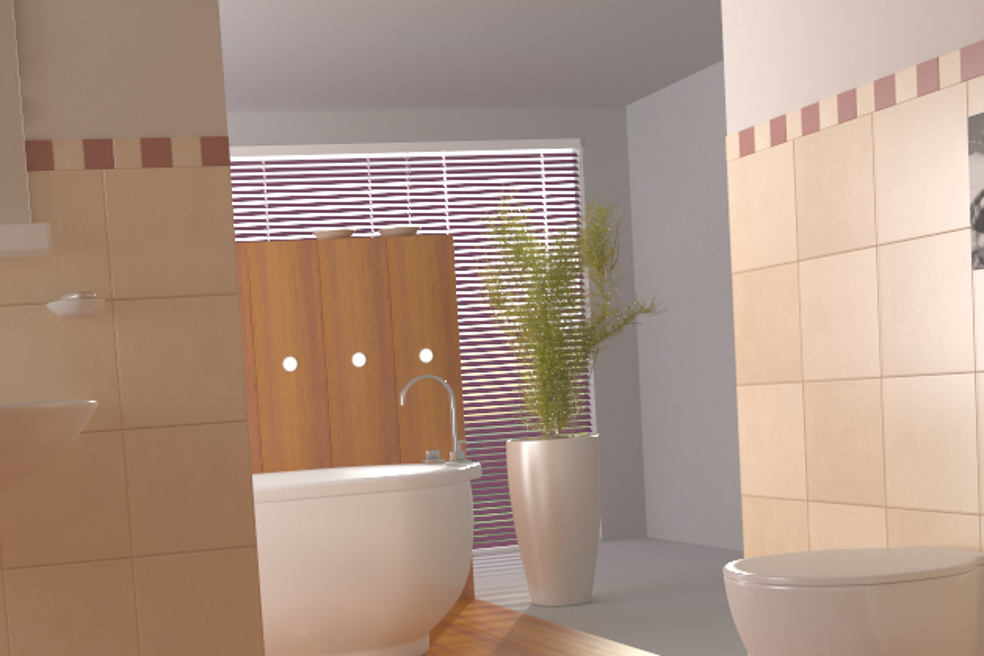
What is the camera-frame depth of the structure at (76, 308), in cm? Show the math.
Opposite edges: (46, 304), (105, 299)
Real span across the line of sight: about 12.0 cm
Apparent span = sqrt((105 - 46)^2 + (304 - 299)^2) = 59 px
Focal length: about 1390 px
Distance from the camera = focal length * real span / apparent span = 1390 * 12.0 / 59 = 282.7 cm
